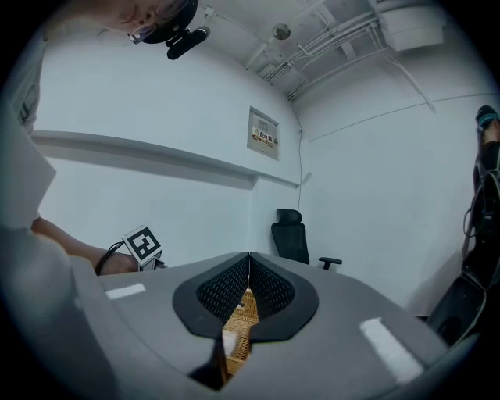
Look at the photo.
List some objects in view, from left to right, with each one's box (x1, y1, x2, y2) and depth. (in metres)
1. electrical panel box: [247, 107, 280, 161]; 1.196 m
2. black office chair: [271, 209, 342, 270]; 1.116 m

